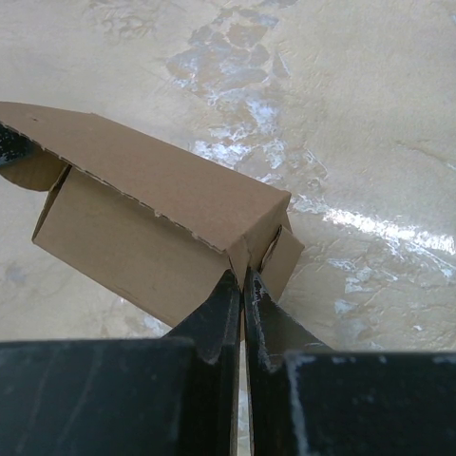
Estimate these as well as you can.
Would the hand remain short of the box @ (125, 222) following a 0.016 m forward move along its axis? Return a boolean.
Answer: true
how much left or right till im lined up with the box @ (125, 222)
Use metres.
Answer: 0.052 to the left
